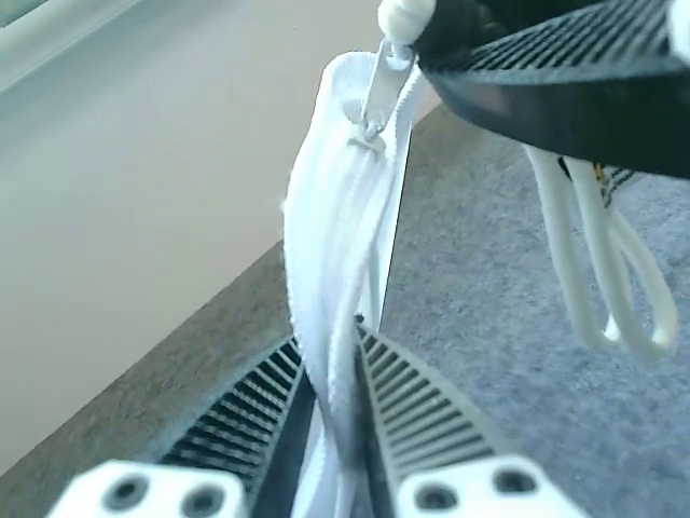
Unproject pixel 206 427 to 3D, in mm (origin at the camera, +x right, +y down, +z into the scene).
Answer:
(-25, 31, 90)

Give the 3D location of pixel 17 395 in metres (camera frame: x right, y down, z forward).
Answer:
(-0.405, 0.168, 0.604)

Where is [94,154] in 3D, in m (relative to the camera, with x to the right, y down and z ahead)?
(-0.280, -0.117, 0.548)

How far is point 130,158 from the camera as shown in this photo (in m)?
0.56

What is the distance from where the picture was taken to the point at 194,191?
60.7cm

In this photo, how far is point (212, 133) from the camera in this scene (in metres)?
0.59

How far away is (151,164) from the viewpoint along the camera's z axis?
1.888 feet

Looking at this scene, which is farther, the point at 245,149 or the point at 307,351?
the point at 245,149

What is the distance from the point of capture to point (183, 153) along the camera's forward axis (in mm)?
586

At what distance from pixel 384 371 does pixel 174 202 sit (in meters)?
0.55

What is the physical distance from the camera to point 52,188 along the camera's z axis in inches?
21.44

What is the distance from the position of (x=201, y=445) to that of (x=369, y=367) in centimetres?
3.7

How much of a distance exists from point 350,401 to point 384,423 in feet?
0.07

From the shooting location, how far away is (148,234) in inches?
23.84

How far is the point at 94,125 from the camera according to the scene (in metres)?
0.54

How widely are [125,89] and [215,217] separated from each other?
0.18 m

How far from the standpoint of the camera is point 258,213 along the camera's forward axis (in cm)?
64.8

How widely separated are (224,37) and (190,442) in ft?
1.85

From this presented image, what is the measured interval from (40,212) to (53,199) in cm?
2.1

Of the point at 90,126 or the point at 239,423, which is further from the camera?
the point at 90,126
